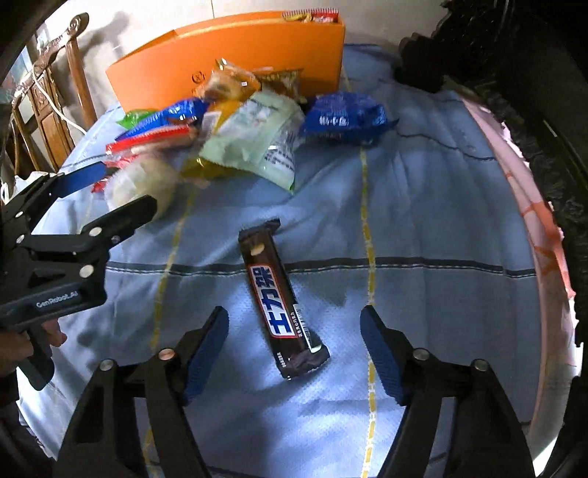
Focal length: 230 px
Operator: Could you tell me how far apart the chocolate bar @ 283,305 and the point at 283,323 really are? Round it.
Robot: Around 1cm.
Operator: Along the viewing direction, how far away is the point at 307,233? Round it.
Robot: Around 17cm.
Operator: If I'm looking through this camera, how far away is the chocolate bar @ 283,305? Round it.
Robot: Around 13cm.
Operator: How far is the point at 437,304 away from the point at 333,276? Round it.
Robot: Around 8cm.
Operator: Can you tell me whether the point at 189,179 or the point at 283,323 is closer to the camera?
Robot: The point at 283,323.
Operator: How far back from the lens is the point at 437,304? Round it.
Robot: Around 14cm.
Operator: Tell me the distance between the camera and the point at 333,276. Round it.
Robot: Around 15cm.
Operator: Which has the lower depth value, the point at 184,135 or the point at 350,396?
Robot: The point at 350,396.
